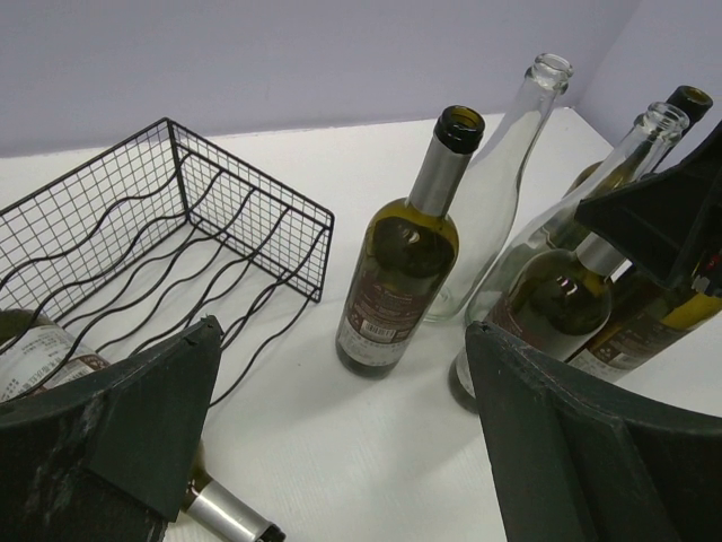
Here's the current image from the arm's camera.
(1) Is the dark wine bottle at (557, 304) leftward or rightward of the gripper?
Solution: right
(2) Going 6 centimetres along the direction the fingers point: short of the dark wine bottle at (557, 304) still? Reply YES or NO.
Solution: YES
